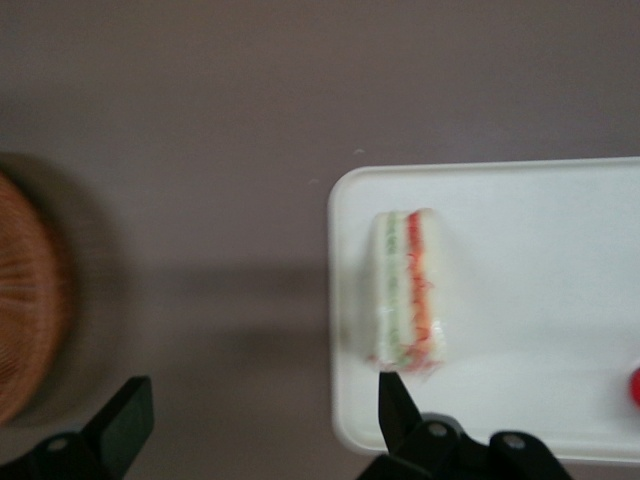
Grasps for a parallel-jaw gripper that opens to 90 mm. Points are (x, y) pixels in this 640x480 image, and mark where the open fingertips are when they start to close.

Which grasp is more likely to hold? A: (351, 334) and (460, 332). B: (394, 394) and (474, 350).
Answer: A

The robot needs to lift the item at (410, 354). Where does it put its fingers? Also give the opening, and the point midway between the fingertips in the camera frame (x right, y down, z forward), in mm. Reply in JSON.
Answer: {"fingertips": [[366, 321], [444, 323]], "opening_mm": 60, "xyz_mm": [64, 60, 300]}

